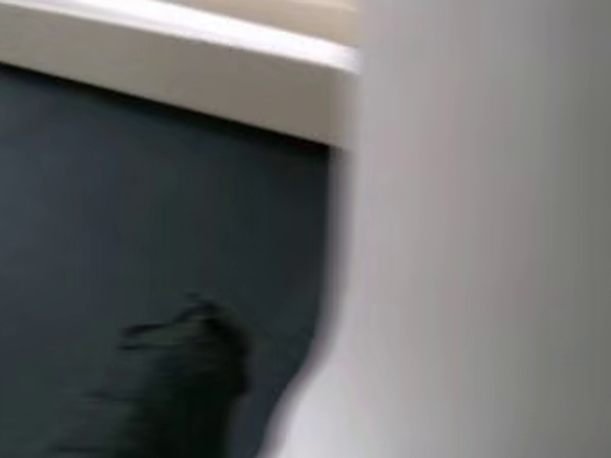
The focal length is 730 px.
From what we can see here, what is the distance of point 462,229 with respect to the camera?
0.242ft

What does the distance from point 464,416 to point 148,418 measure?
0.03m

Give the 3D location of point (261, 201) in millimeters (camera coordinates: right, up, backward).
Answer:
(-16, 11, -288)

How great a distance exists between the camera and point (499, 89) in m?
0.06

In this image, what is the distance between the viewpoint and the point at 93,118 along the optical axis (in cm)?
37.1

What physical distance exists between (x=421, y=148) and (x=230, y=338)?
44mm

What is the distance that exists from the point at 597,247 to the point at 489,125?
1.7 cm

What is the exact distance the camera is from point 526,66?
6.1 cm

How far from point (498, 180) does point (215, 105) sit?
29.7cm

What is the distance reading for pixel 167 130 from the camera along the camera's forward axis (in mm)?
347

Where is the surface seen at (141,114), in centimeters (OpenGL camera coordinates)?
(-7.8, 5.5, -36.5)

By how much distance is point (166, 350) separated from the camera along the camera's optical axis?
0.09m

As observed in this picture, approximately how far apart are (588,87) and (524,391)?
0.04 meters

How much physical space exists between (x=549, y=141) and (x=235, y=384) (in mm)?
60

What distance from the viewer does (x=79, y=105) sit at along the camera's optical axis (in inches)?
15.13

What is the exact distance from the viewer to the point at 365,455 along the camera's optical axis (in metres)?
0.06

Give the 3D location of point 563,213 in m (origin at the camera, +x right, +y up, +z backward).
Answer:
(0.020, 0.001, -0.054)

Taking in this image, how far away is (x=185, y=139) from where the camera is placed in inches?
13.32
